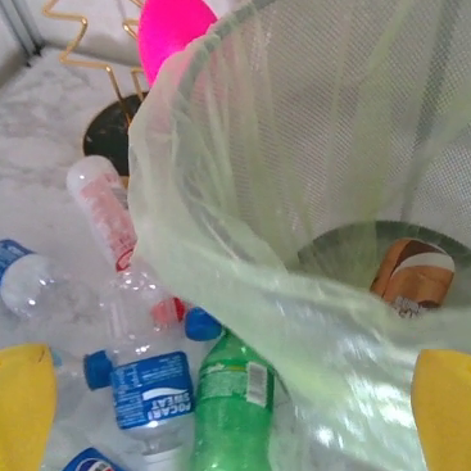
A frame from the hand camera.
Moving the red label at x=104, y=214 away from the photo's centre by pulling: which side is the puller on, left or right? Answer in JSON. Answer: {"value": "left"}
If you cut the photo vertically between the green bottle at x=229, y=407 and the blue label at x=143, y=386, would the blue label at x=143, y=386 be on the right-hand piece? Answer in JSON. Answer: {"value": "no"}
